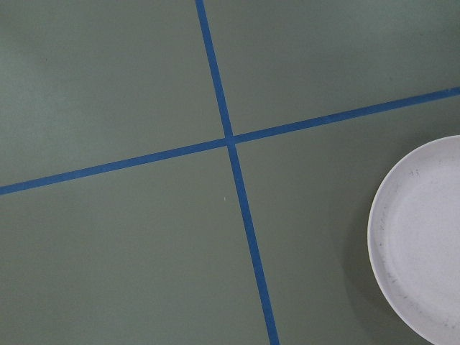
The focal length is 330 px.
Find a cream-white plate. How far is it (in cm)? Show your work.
Pixel: (414, 218)
Edges: (414, 150), (414, 330)
Size in the image = 330 − 150 = 180 px
True size ≈ 18.2 cm
Depth = focal length × true size ÷ size in the image = 330 × 18.2 ÷ 180 = 33.4 cm
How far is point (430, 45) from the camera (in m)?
0.403
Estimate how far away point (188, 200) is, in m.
0.387
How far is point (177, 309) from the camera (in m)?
0.369
